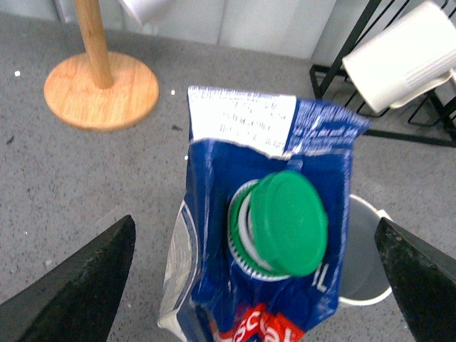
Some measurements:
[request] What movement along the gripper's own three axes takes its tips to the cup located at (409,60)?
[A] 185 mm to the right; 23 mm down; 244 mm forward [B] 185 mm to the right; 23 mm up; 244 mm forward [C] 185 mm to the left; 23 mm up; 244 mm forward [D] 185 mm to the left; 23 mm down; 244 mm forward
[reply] B
